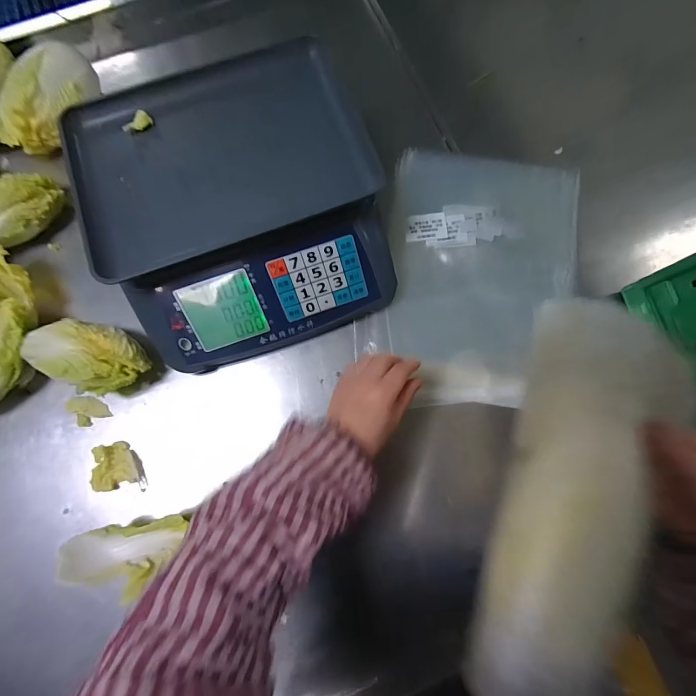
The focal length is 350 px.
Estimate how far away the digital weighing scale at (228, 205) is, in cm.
45.3
